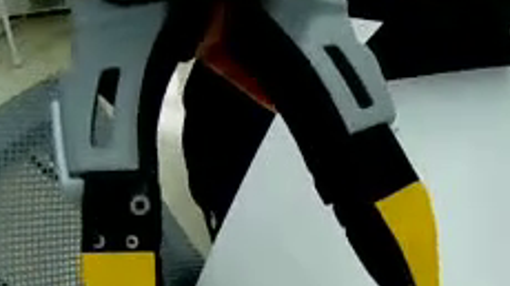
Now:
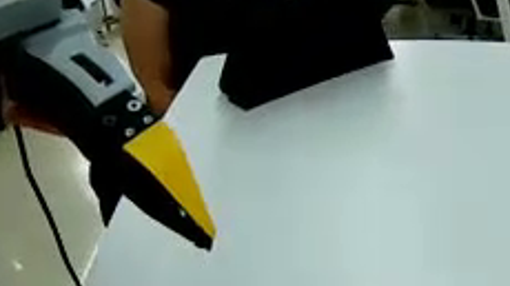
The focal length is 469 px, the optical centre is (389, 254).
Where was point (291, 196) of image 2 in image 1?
[427, 172]
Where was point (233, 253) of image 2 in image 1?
hidden
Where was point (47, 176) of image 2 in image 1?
hidden
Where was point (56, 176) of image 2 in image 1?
hidden
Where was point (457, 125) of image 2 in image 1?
out of view
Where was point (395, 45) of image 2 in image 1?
out of view
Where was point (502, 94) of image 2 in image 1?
out of view
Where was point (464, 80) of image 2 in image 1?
out of view
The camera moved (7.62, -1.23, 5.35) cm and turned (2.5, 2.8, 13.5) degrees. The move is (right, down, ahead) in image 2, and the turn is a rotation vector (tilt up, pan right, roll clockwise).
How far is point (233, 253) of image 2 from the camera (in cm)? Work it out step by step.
In image 1: hidden, so can't triangulate
Depth by eye ≈ 31.9 cm
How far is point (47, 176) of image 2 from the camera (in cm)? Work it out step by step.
In image 1: hidden, so can't triangulate
Depth by eye ≈ 178.8 cm
